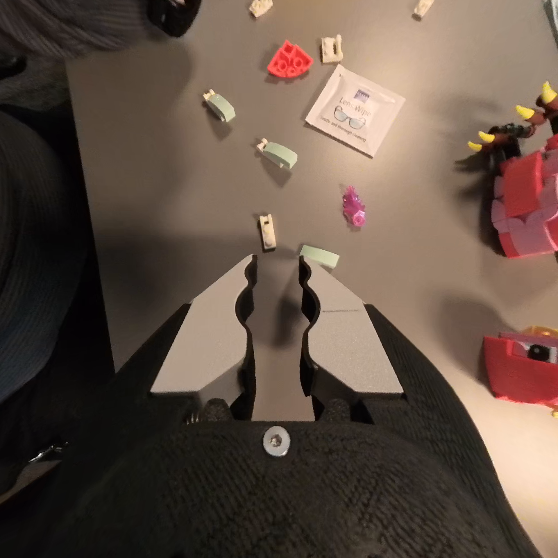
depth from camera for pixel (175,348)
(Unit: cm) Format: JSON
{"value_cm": 7.6}
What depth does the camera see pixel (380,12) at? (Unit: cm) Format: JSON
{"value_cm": 17.7}
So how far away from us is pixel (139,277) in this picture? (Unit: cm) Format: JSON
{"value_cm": 16.0}
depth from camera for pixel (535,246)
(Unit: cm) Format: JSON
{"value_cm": 13.4}
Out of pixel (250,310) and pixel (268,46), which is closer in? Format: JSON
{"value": "pixel (250,310)"}
